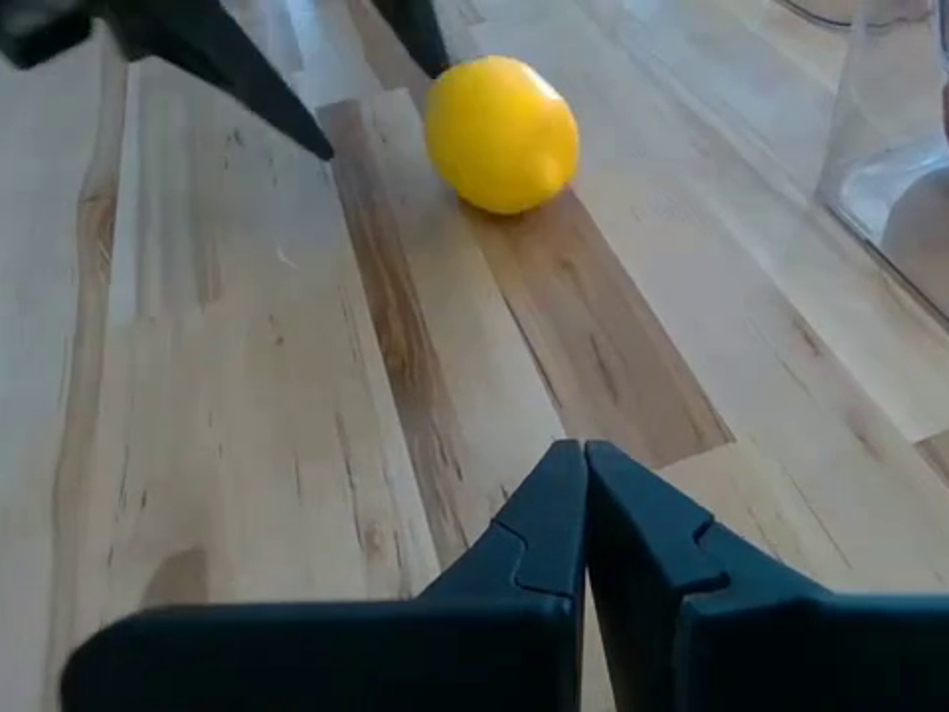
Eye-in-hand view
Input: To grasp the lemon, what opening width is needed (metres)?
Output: 0.059
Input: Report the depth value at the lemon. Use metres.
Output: 0.215
